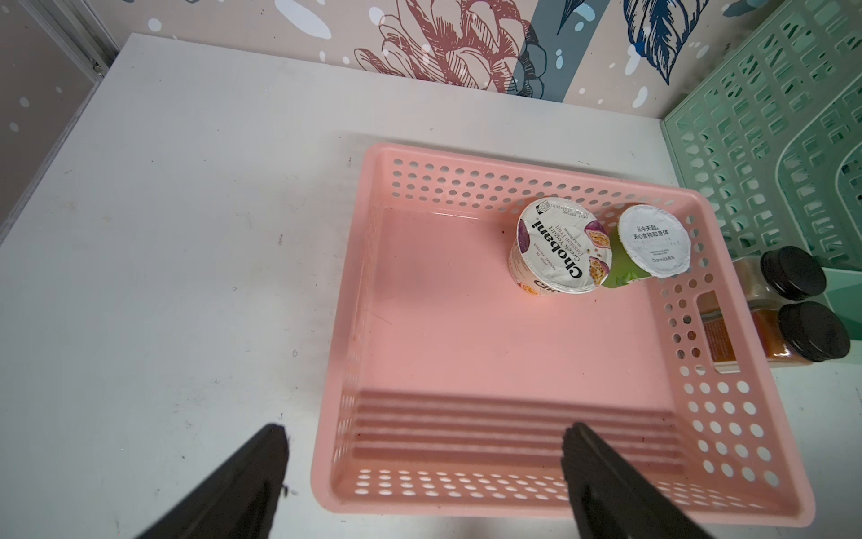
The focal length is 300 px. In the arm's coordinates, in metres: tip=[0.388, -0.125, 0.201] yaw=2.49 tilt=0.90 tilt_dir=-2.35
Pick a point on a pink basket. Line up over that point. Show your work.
Pink basket: at (468, 367)
Going straight down, the gripper lands at: (394, 418)
Offset right in the picture ~ 0.070 m
Offset up in the picture ~ 0.041 m
Picture right, in the arm's axes = (cos(yaw), sin(yaw)) = (cos(2.49), sin(2.49)) = (-0.795, 0.606)
Picture up, in the arm's axes = (-sin(yaw), cos(yaw)) = (-0.606, -0.795)
Move = offset right * picture right + offset up * picture up = 0.070 * (-0.795, 0.606) + 0.041 * (-0.606, -0.795) = (-0.080, 0.010) m
Target = tip + move = (0.388, -0.125) + (-0.080, 0.010) = (0.308, -0.115) m
Distance to move = sqrt((-0.080)**2 + 0.010**2) = 0.081 m
Lined up before the move (within 0.02 m)? 0.081 >= 0.02, so no
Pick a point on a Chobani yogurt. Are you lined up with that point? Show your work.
Chobani yogurt: at (561, 249)
Going straight down, the gripper lands at: (394, 418)
Offset right in the picture ~ 0.149 m
Offset up in the picture ~ 0.133 m
Picture right, in the arm's axes = (cos(yaw), sin(yaw)) = (cos(2.49), sin(2.49)) = (-0.795, 0.606)
Picture up, in the arm's axes = (-sin(yaw), cos(yaw)) = (-0.606, -0.795)
Move = offset right * picture right + offset up * picture up = 0.149 * (-0.795, 0.606) + 0.133 * (-0.606, -0.795) = (-0.199, -0.015) m
Target = tip + move = (0.388, -0.125) + (-0.199, -0.015) = (0.189, -0.140) m
Distance to move = sqrt((-0.199)**2 + (-0.015)**2) = 0.200 m
Lined up (within 0.02 m)? 0.200 >= 0.02, so no
